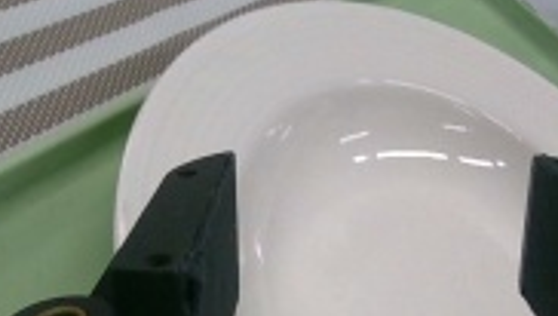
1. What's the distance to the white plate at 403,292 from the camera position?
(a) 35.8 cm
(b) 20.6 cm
(b)
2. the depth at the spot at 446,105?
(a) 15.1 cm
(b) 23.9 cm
(b)
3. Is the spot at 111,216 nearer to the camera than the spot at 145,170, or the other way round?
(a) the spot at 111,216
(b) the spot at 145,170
(b)
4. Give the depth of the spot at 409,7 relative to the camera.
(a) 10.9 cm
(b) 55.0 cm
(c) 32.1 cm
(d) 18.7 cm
(c)
